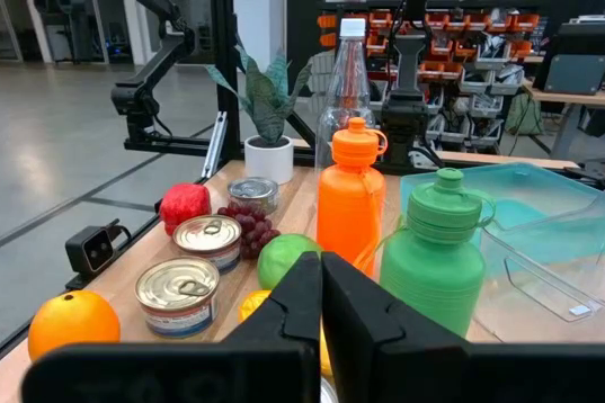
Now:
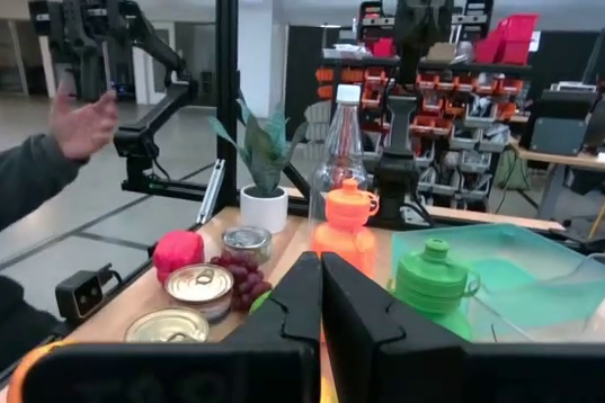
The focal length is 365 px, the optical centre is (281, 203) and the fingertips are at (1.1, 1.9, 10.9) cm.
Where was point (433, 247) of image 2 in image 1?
[446, 176]
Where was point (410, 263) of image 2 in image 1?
[422, 196]
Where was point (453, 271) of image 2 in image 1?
[467, 201]
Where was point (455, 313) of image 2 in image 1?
[468, 245]
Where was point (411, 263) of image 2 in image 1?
[423, 196]
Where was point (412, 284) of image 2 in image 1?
[424, 216]
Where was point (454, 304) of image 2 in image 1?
[467, 234]
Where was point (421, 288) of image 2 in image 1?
[433, 220]
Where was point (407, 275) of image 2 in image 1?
[418, 206]
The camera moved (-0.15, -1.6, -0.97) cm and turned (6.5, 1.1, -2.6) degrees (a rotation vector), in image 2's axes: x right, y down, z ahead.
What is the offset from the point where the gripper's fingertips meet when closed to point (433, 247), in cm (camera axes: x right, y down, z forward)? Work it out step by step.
In image 1: (446, 176)
Lens distortion: small
With the camera's turn undone = (446, 176) rotated by (-6.5, -1.1, 2.6) degrees = (438, 225)
Parallax in y = 225 − 247 = -22 px
Pixels from centre = 225 − 203 = 22 px
Depth = (focal length × move down − pixels from centre × move ahead) ÷ parallax = (365 × (-1.6) − 22 × (-0.97)) ÷ (-22) = (-584 − (-21.34)) ÷ (-22) = -562.66 ÷ (-22) = 25.6 cm
Right of the camera = (x − centre x) × depth ÷ focal length = (433 − 281) × 25.6 ÷ 365 = 10.7 cm
Down from the camera = (y − centre y) × depth ÷ focal length = (247 − 203) × 25.6 ÷ 365 = 3.1 cm
Offset = (right, down, depth) − fingertips = (10.7, 3.1, 25.6) − (1.1, 1.9, 10.9) = (9.6, 1.2, 14.7) cm
Between the fingers? no
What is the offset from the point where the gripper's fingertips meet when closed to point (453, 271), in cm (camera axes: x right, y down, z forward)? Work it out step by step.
In image 1: (467, 201)
Lens distortion: small, but there's too little parallax to triangulate reliably
Depth ≈ 24.7 cm
Right of the camera = (x − centre x) × depth ÷ focal length = (453 − 281) × 24.7 ÷ 365 = 11.6 cm
Down from the camera = (y − centre y) × depth ÷ focal length = (271 − 203) × 24.7 ÷ 365 = 4.6 cm
Offset = (right, down, depth) − fingertips = (11.6, 4.6, 24.7) − (1.1, 1.9, 10.9) = (10.5, 2.7, 13.8) cm
Between the fingers? no
